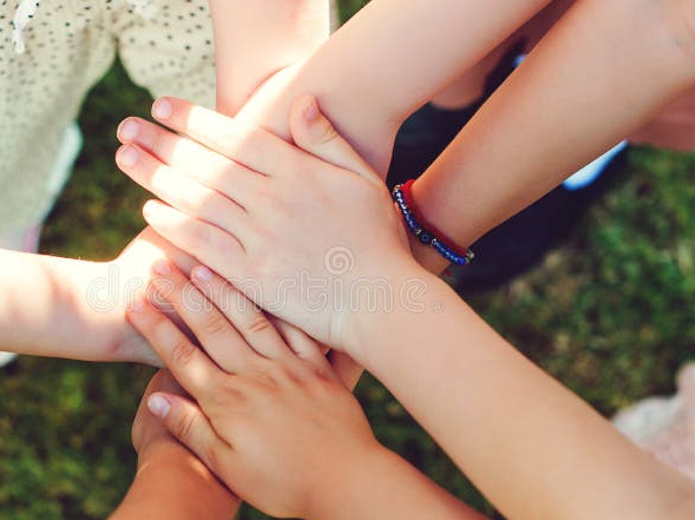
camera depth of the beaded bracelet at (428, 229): 52.2 centimeters.
